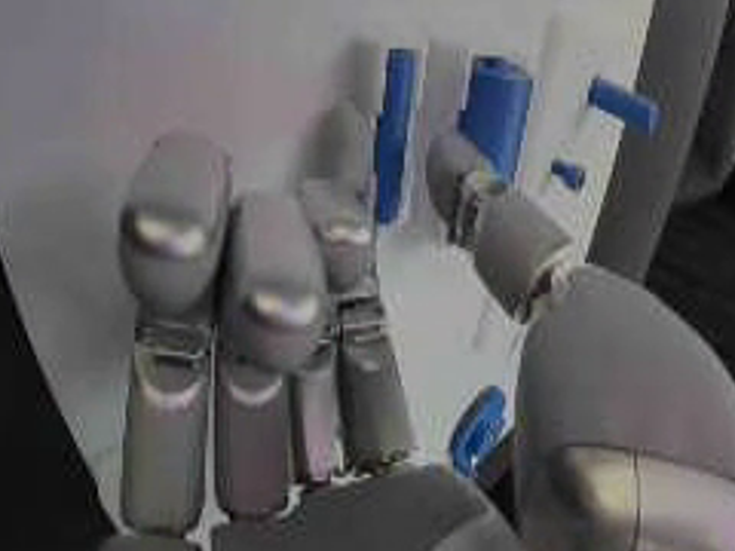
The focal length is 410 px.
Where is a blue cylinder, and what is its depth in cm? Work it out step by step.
Position in the image: (497, 102)
Opposite edges: (464, 111), (524, 124)
Size in the image = sqrt((524 - 464)^2 + (124 - 111)^2) = 61 px
Actual size ≈ 2.3 cm
Distance = focal length * actual size / size in the image = 410 * 2.3 / 61 = 15.5 cm
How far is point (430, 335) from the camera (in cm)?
22.1
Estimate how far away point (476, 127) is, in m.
0.146
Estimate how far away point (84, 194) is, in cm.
8.5
